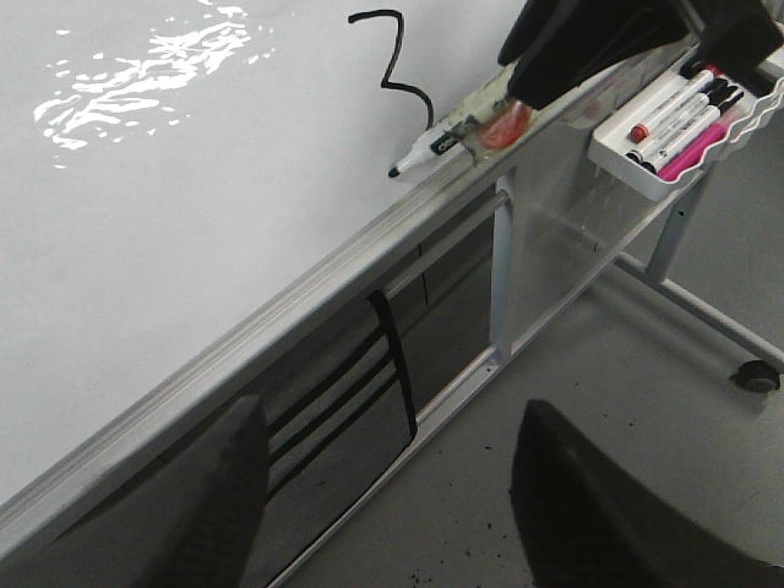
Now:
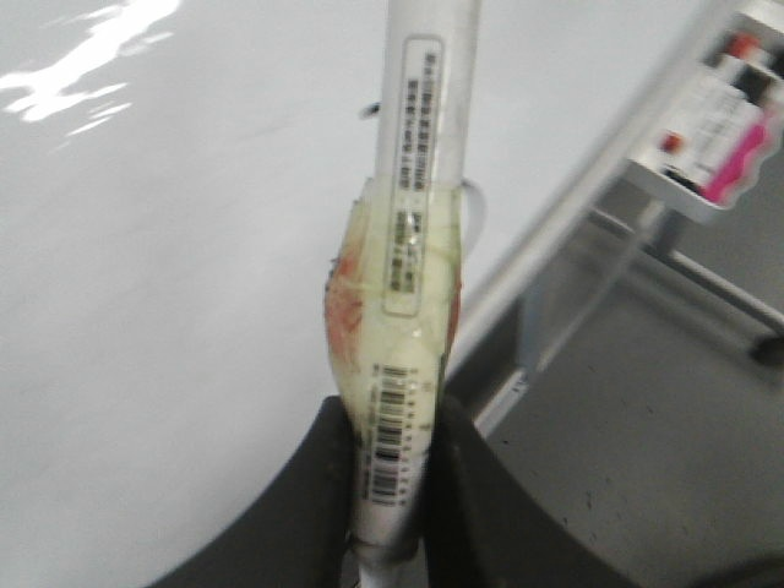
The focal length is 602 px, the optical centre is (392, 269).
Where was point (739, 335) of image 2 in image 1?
[722, 359]
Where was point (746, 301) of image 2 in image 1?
[732, 331]
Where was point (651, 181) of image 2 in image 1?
[613, 161]
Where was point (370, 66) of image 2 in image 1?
out of view
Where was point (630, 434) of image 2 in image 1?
[609, 447]
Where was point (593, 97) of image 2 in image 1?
hidden
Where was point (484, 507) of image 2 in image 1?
on the gripper
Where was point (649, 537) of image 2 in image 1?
hidden
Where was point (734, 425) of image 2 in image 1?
[712, 449]
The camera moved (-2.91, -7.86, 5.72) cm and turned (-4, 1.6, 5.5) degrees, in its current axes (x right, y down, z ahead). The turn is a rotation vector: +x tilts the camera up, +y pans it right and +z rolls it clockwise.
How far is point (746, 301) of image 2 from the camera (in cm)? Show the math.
Same point in image 1: (732, 331)
Lens distortion: small
Without the rotation = (732, 331) rotated by (4, -1.6, -5.5) degrees = (712, 257)
Shift in y = 257 - 301 = -44 px
Pixels from centre = 257 - 269 = -12 px
Depth = (focal length * move down - pixels from centre * move ahead) / shift = (602 * (-7.86) - (-12) * 5.72) / (-44) = (-4731.72 - (-68.64)) / (-44) = -4663.08 / (-44) = 106.0 cm
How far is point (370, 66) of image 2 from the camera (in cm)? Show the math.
Same point in image 1: out of view, so can't triangulate
Depth by eye ≈ 22.8 cm
